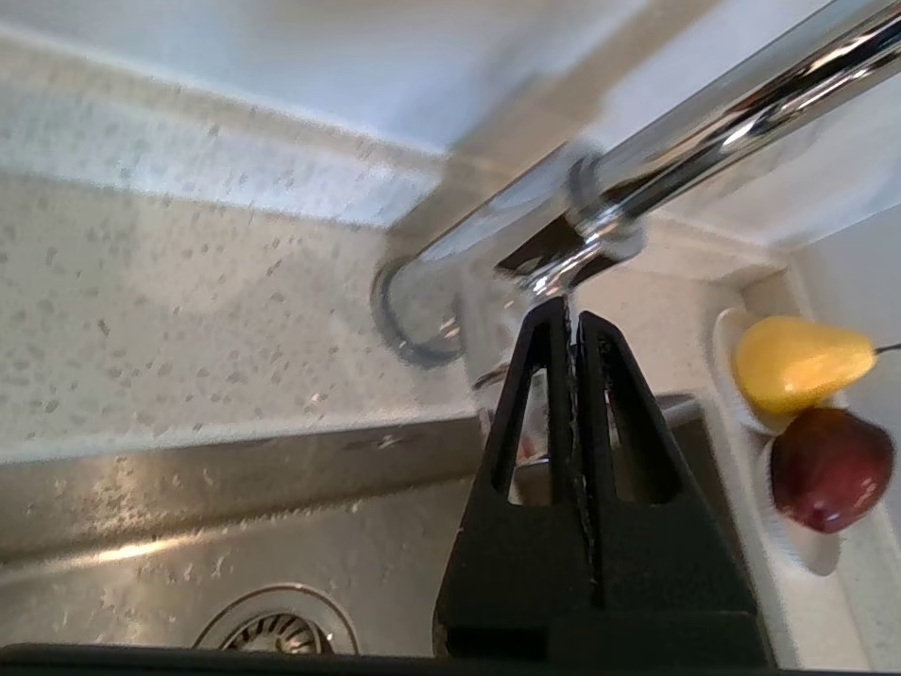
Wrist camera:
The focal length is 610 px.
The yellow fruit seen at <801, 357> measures 8 centimetres across.
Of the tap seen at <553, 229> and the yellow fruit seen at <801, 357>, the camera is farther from the yellow fruit.
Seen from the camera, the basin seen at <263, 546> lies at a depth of 41 centimetres.
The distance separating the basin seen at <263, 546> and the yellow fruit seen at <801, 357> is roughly 40 centimetres.
